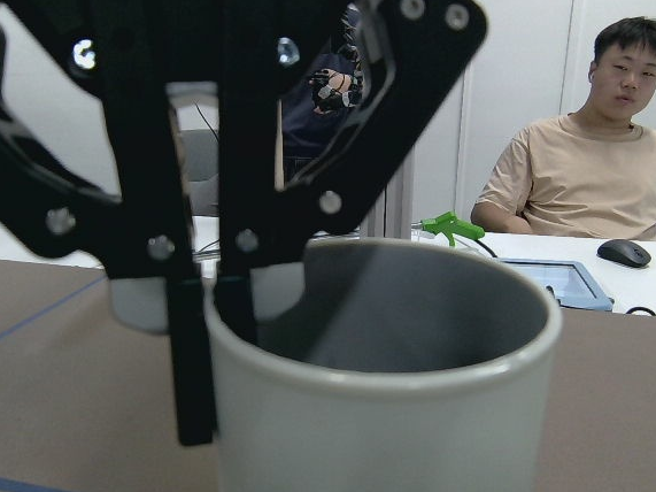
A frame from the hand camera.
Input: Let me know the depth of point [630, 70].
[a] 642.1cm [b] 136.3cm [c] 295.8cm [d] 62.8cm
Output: b
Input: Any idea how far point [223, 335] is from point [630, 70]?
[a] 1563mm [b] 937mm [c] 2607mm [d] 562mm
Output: a
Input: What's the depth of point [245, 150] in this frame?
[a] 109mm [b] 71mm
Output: a
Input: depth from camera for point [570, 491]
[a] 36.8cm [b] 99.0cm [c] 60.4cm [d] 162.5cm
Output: a
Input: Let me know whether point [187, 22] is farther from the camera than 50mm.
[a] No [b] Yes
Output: b
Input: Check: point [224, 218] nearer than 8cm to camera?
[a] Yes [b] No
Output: b
